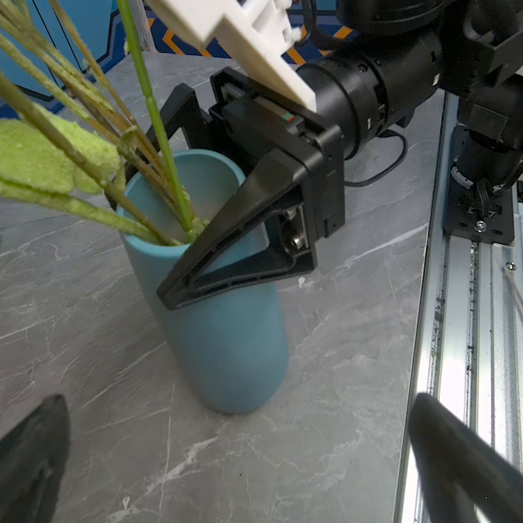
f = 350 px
Can you confirm the jaws are lined up with the blue vase near <226, 336> to within 42 mm? Return a boolean.

false

How far ahead, along the approach direction, is the blue vase near <226, 336> from the gripper fingers in millimeters? Use a full sentence.

In the gripper's forward direction, the gap from the tips to the blue vase near <226, 336> measures 104 mm.

